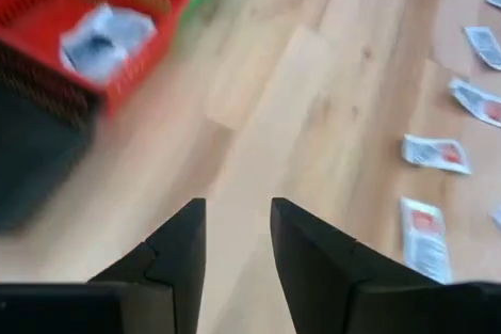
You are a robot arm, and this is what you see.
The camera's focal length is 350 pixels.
From the camera, how far is the white packet at pixel <433, 153>?
A. 63.1 centimeters
B. 28.9 centimeters
C. 19.6 centimeters
D. 42.7 centimeters
Answer: B
How far laterally do the gripper fingers have to travel to be aligned with the white packet at pixel <433, 153>?
A. right by 17.9 centimeters
B. left by 17.9 centimeters
Answer: A
